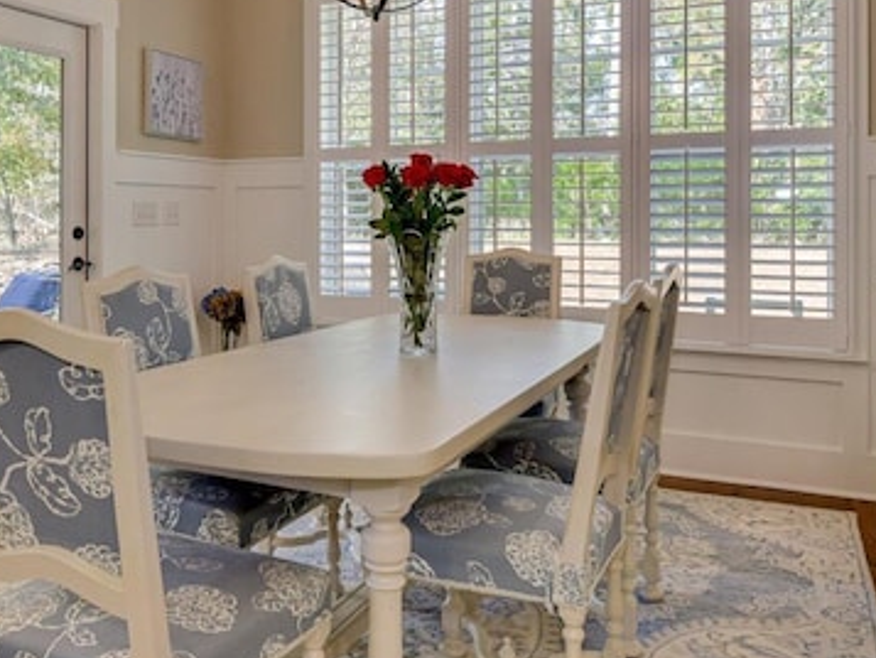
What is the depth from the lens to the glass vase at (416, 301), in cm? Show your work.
Edges: (416, 233), (416, 356)
Physical size parallel to the image plane ≈ 33.7 cm
Size in pixels = 356 - 233 = 123 px
Focal length ≈ 860 px
Depth = focal length × physical size / size in pixels = 860 × 33.7 / 123 = 235.6 cm
